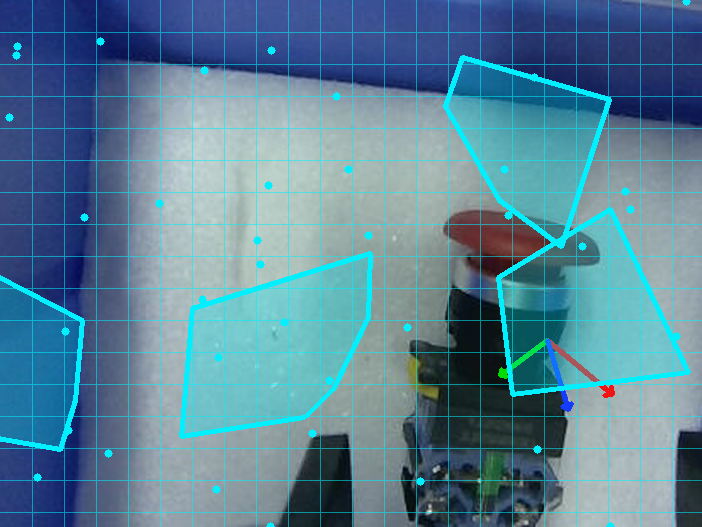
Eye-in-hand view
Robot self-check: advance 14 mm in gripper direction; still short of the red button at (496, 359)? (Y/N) Y.
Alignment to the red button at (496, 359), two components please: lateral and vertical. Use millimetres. left: 1, then up: 13
